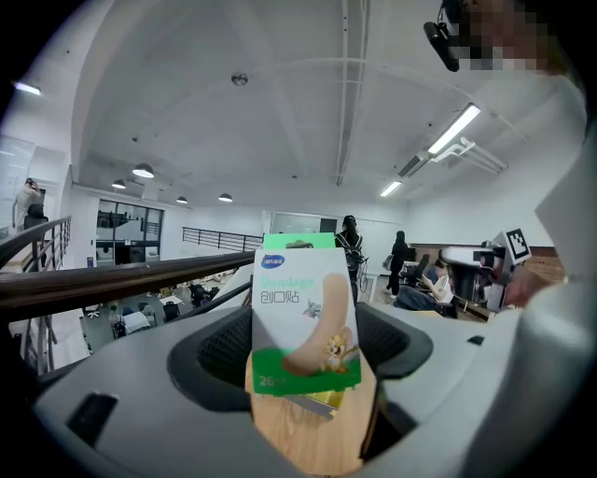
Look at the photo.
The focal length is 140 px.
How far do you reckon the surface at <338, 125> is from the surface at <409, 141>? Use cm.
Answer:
157cm.
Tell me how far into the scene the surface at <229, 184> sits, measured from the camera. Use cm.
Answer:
584cm.
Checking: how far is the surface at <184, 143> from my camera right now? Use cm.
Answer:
284cm.
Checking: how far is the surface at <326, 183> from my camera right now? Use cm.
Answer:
534cm.
